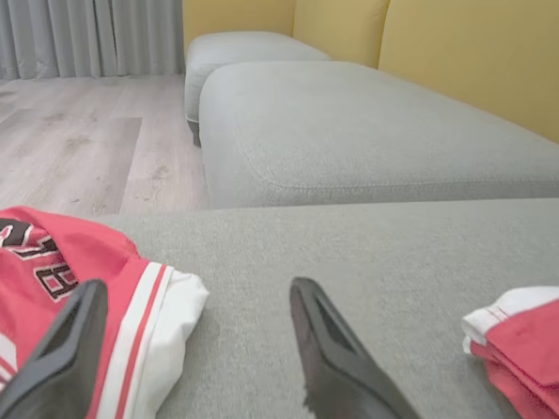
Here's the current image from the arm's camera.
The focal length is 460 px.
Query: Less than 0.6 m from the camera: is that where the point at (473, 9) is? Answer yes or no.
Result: No.
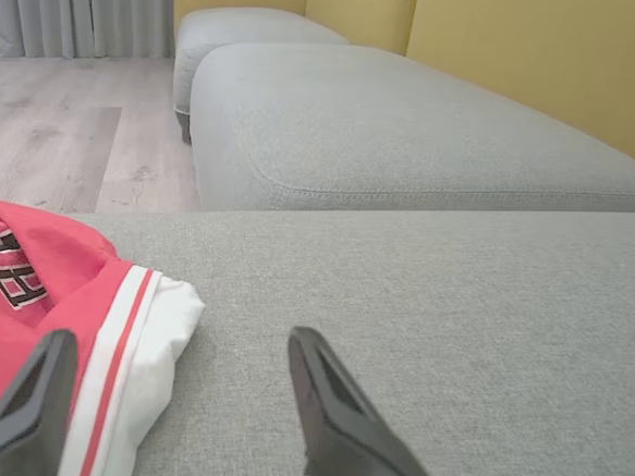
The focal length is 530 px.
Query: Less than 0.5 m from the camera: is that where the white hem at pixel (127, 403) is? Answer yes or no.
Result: Yes.
